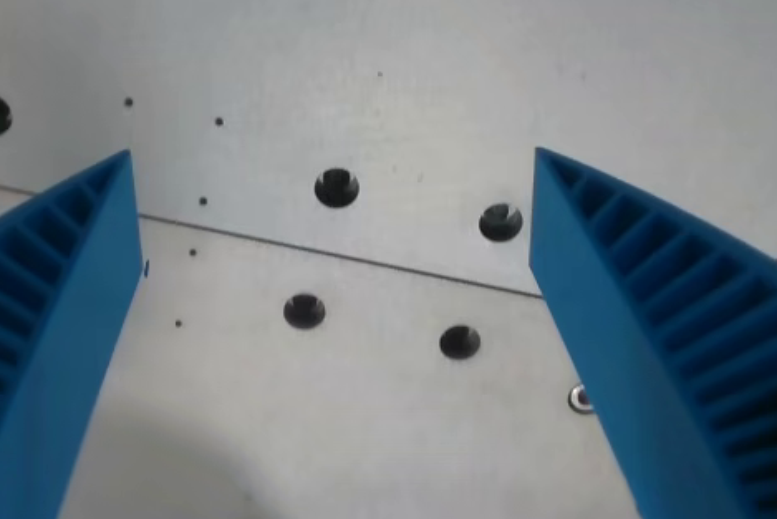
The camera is 36.6 cm above the table.
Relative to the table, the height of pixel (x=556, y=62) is 0.0 cm.
